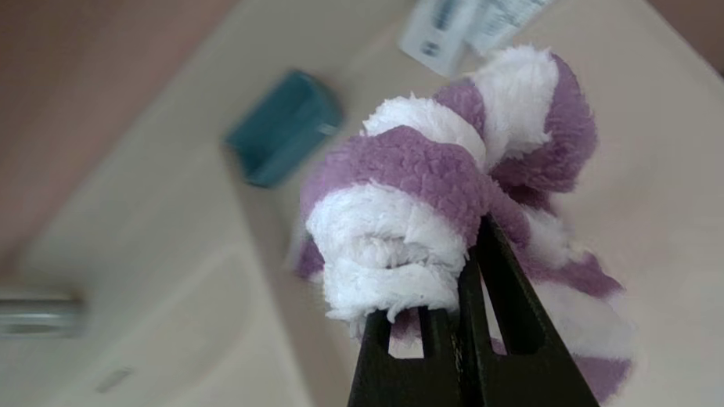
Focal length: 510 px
Pixel (305, 156) sits 53.7 cm from the camera.
Measured from the camera, pixel (608, 156) is 36.4 cm away.
The range from the camera to pixel (610, 126) is 36.8 cm.
Pixel (413, 60) is at a depth of 49.7 cm.
From where the picture was taken, pixel (9, 223) is about 56.0 cm away.
Comparing pixel (214, 290) and pixel (707, 16), the more distant object is pixel (707, 16).
